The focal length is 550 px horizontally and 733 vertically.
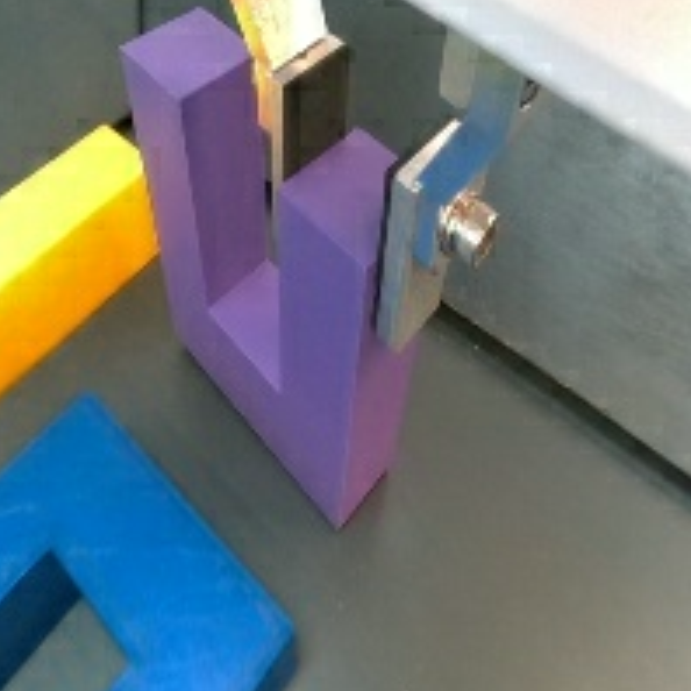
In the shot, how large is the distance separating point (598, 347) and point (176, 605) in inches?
6.94

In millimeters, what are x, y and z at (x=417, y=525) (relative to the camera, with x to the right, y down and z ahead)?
(27, 51, 206)

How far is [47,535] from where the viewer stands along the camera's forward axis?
0.163 metres

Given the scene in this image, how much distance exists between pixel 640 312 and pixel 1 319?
25.4 cm

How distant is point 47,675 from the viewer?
17.1 centimetres

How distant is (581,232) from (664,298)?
0.037 meters

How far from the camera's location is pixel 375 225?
0.143 m

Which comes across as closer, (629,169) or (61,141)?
(629,169)

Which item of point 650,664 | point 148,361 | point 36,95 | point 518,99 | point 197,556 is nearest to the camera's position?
point 518,99

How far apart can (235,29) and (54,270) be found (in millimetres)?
143

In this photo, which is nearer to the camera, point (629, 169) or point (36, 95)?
point (629, 169)

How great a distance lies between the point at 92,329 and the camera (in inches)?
9.65

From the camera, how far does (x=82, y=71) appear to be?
0.304 m

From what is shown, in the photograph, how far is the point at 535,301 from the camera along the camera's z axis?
0.772 ft

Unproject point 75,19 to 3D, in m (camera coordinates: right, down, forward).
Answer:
(-0.152, -0.137, 0.302)

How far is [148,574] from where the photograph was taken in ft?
0.522

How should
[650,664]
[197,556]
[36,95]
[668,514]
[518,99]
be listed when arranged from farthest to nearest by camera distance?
[36,95] → [668,514] → [650,664] → [197,556] → [518,99]

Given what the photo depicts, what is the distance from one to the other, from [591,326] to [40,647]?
22.5 centimetres

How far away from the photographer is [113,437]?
18.1cm

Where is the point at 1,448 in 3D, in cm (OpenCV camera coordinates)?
(-13.9, 3.1, 21.1)

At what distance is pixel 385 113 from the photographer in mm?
264

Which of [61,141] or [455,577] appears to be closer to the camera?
[455,577]

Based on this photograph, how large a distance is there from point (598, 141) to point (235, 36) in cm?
14.7
